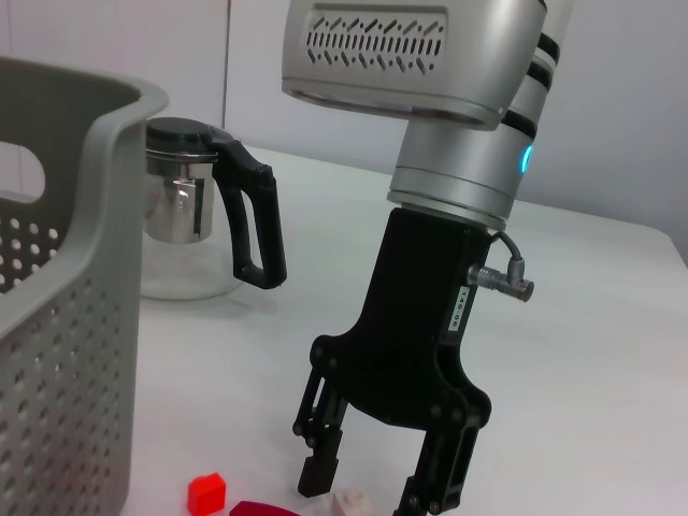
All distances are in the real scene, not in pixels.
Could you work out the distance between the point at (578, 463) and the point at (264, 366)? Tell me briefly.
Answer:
Looks like 20.3 cm.
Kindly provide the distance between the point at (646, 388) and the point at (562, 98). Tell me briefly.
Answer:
Roughly 44.9 cm in a straight line.
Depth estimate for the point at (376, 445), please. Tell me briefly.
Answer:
Around 38.1 cm.
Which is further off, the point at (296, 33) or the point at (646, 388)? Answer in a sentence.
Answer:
That would be the point at (646, 388).
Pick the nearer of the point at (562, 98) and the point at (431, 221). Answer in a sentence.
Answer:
The point at (431, 221) is the nearer one.
